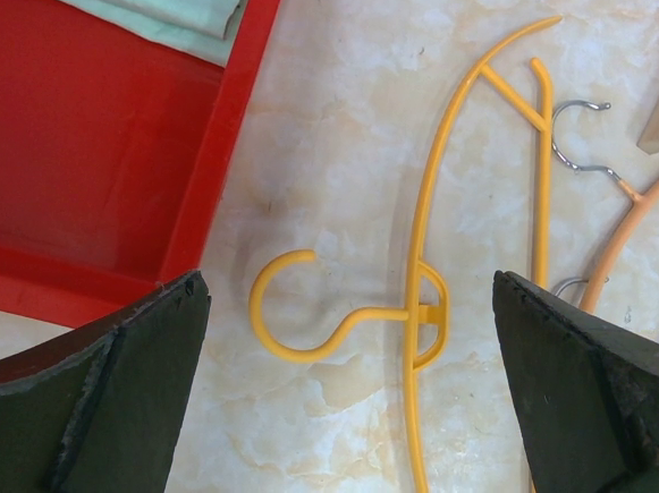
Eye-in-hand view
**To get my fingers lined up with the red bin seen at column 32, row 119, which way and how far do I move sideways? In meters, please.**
Close to 0.176 meters to the left.

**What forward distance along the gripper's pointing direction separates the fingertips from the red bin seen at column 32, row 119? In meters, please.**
About 0.135 meters along the axis.

